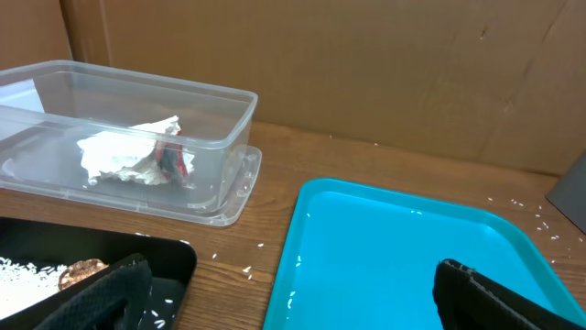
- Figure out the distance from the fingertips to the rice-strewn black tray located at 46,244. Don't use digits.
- Twenty-eight centimetres.
